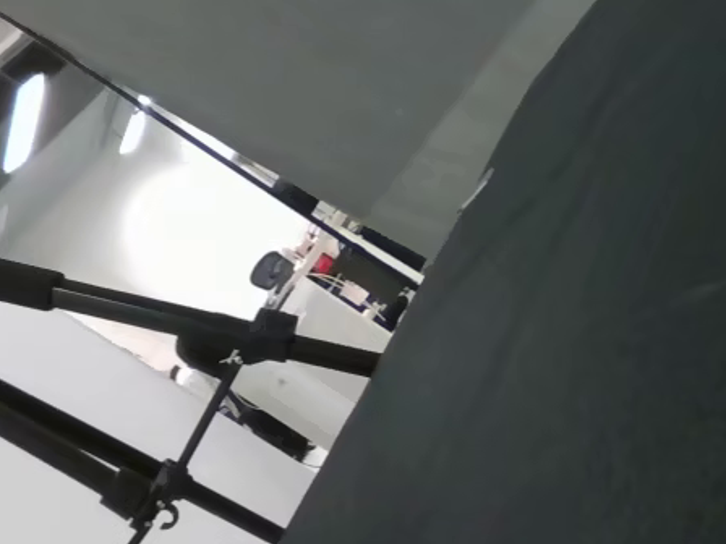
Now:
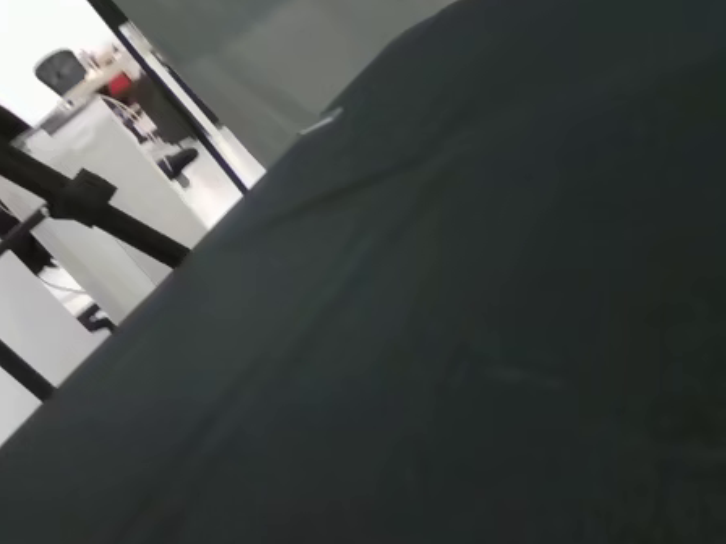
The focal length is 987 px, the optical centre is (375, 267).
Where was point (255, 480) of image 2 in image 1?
[461, 527]
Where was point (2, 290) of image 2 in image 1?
[267, 482]
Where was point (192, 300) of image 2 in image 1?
[387, 393]
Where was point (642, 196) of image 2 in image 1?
out of view
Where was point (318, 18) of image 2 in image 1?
[474, 128]
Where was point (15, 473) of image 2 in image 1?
out of view
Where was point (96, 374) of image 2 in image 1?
[316, 498]
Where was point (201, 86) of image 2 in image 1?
[388, 232]
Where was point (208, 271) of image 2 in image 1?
[398, 361]
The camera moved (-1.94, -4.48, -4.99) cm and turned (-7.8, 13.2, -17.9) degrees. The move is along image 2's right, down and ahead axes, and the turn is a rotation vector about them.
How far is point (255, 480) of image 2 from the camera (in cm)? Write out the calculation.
Match in image 1: (461, 527)
Lens distortion: small
With the camera's turn undone = (461, 527) rotated by (7.8, -13.2, 17.9) degrees = (174, 370)
Parallax in y = 370 - 480 = -110 px
Pixels from centre = 370 - 267 = 103 px
Depth = (focal length * move down - pixels from centre * move ahead) / parallax = (987 * (-4.48) - 103 * (-4.99)) / (-110) = (-4421.76 - (-513.97)) / (-110) = -3907.79 / (-110) = 35.5 cm
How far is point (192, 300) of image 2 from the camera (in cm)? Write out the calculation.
Match in image 1: (387, 393)
Lens distortion: small
With the camera's turn undone = (387, 393) rotated by (7.8, -13.2, 17.9) degrees = (141, 223)
Parallax in y = 223 - 300 = -77 px
Pixels from centre = 223 - 267 = -44 px
Depth = (focal length * move down - pixels from centre * move ahead) / parallax = (987 * (-4.48) - (-44) * (-4.99)) / (-77) = (-4421.76 - 219.56) / (-77) = -4641.32 / (-77) = 60.3 cm
